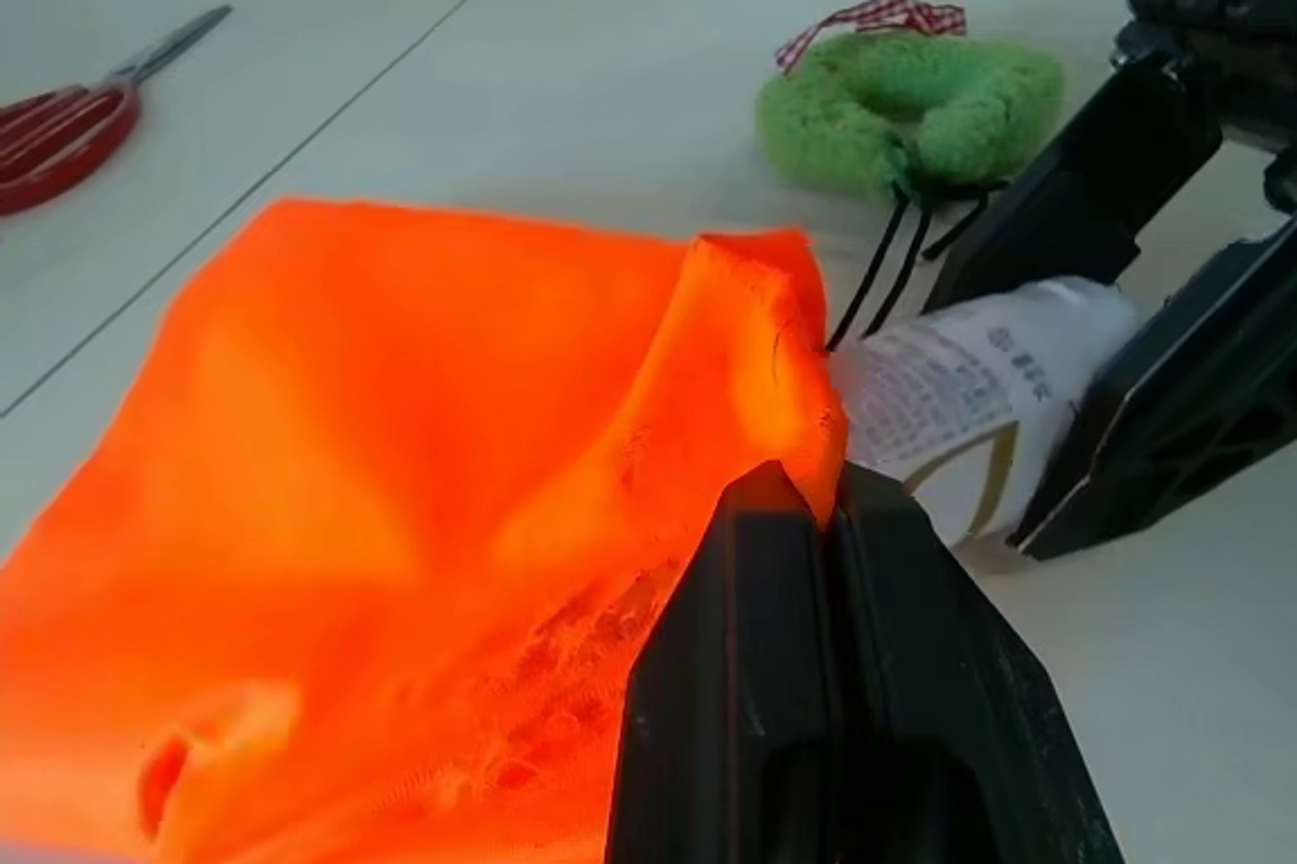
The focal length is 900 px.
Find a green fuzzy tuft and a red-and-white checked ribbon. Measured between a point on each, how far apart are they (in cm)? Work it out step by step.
Green fuzzy tuft: at (880, 113), depth ≈ 23.7 cm
Red-and-white checked ribbon: at (885, 12), depth ≈ 23.5 cm
Gap across the image ≈ 2.6 cm
Depth gap = 23.7 − 23.5 = 0.2 cm
Straight-line distance = √(gap across the image² + depth gap²) = √(2.6² + 0.2²) = 2.6 cm
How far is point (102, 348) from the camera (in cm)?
25.0
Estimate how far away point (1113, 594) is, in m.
0.144
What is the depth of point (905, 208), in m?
0.217
